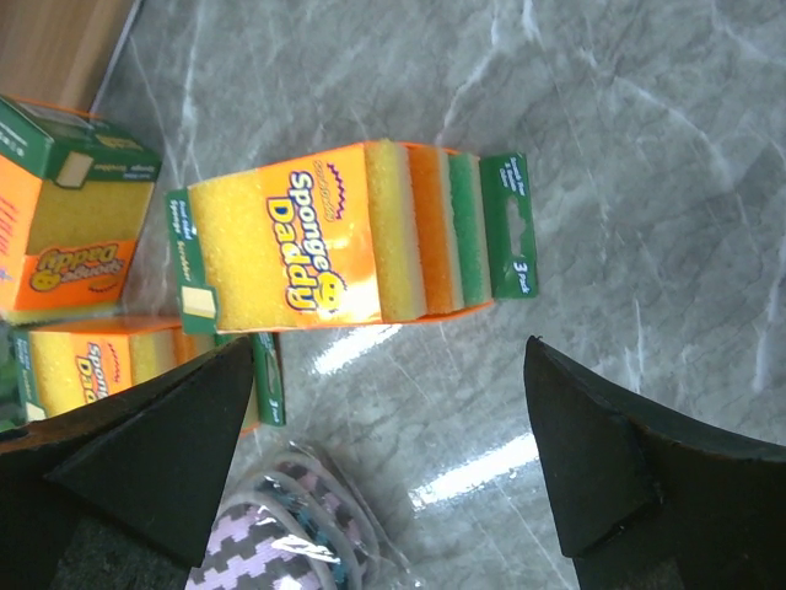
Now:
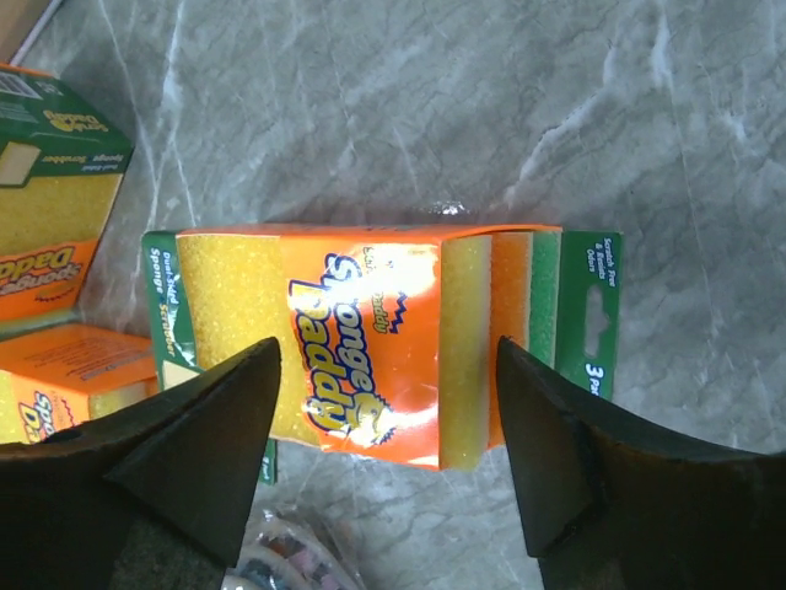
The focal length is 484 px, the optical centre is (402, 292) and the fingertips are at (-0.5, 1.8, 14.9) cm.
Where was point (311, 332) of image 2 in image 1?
[284, 234]
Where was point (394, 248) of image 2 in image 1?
[333, 156]
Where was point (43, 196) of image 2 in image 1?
[95, 198]
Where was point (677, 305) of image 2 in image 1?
[573, 201]
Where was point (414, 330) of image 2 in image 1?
[352, 213]
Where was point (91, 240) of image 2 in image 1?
[131, 240]
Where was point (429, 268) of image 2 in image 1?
[357, 165]
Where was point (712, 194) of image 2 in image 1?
[582, 110]
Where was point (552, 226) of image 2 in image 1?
[467, 152]
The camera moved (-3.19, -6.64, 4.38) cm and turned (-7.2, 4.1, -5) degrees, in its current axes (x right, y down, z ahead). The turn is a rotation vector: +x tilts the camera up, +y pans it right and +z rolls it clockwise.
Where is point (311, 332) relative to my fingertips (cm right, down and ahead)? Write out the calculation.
Same point in image 1: (284, 234)
Lens distortion: small
Corrected for the turn = (284, 234) rotated by (7.2, -4.1, 5) degrees = (252, 157)
Shift in y = 157 − 332 = -175 px
Pixels from centre = 157 − 292 = -135 px
Depth = (focal length × move down − pixels from centre × move ahead) / shift = (484 × (-6.64) − (-135) × 4.38) / (-175) = (-3213.76 − (-591.3)) / (-175) = -2622.46 / (-175) = 15.0 cm
Right of the camera = (x − centre x) × depth / focal length = (311 − 402) × 15.0 / 484 = -2.8 cm
Down from the camera = (y − centre y) × depth / focal length = (332 − 292) × 15.0 / 484 = 1.2 cm
From the fingertips = (right, down, depth) − fingertips = (-2.8, 1.2, 15.0) − (-0.5, 1.8, 14.9) = (-2.3, -0.6, 0.1) cm
Between the fingers? maybe
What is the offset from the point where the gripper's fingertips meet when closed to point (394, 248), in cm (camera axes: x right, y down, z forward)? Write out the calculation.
Same point in image 1: (333, 156)
Lens distortion: small
Corrected for the turn = (333, 156) rotated by (7.2, -4.1, 5) degrees = (309, 78)
Shift in y = 78 − 248 = -170 px
Pixels from centre = 78 − 292 = -214 px
Depth = (focal length × move down − pixels from centre × move ahead) / shift = (484 × (-6.64) − (-214) × 4.38) / (-170) = (-3213.76 − (-937.32)) / (-170) = -2276.44 / (-170) = 13.4 cm
Right of the camera = (x − centre x) × depth / focal length = (394 − 402) × 13.4 / 484 = -0.2 cm
Down from the camera = (y − centre y) × depth / focal length = (248 − 292) × 13.4 / 484 = -1.2 cm
From the fingertips = (right, down, depth) − fingertips = (-0.2, -1.2, 13.4) − (-0.5, 1.8, 14.9) = (0.3, -3.0, -1.5) cm
Between the fingers? no
